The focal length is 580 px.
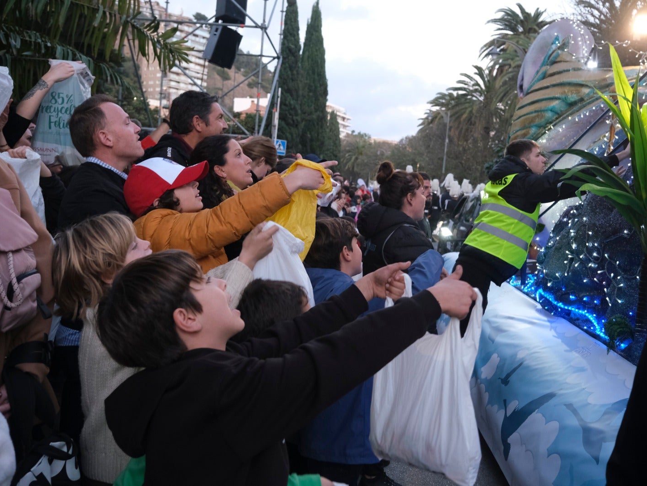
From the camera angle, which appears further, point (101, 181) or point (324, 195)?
point (324, 195)

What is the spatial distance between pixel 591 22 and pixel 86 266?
15.4 metres

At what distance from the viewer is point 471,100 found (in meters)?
34.3

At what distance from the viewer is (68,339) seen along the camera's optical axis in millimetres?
2374

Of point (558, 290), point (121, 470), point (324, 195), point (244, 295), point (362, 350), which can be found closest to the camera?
point (362, 350)

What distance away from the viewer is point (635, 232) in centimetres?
316

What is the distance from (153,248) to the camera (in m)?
2.67

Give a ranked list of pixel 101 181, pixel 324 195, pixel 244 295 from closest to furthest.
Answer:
1. pixel 244 295
2. pixel 101 181
3. pixel 324 195

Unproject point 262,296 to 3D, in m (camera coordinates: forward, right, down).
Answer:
(2.43, -0.26, 0.22)

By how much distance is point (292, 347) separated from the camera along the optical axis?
2.06 metres

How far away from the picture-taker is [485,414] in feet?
11.5

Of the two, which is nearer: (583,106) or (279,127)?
(583,106)

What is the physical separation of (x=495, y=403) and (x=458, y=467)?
1.49 metres

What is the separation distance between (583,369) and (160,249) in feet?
7.20

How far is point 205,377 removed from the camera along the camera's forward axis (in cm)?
151

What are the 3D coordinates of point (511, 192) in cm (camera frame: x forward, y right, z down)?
(413, 135, -36)

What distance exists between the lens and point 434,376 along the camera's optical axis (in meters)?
2.08

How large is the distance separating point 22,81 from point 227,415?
16.9 feet

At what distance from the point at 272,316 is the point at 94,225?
2.56ft

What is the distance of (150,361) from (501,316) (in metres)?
3.06

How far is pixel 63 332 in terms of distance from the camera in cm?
238

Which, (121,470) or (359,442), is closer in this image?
(121,470)

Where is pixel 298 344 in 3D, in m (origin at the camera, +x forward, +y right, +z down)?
(2.07, -0.09, 0.36)
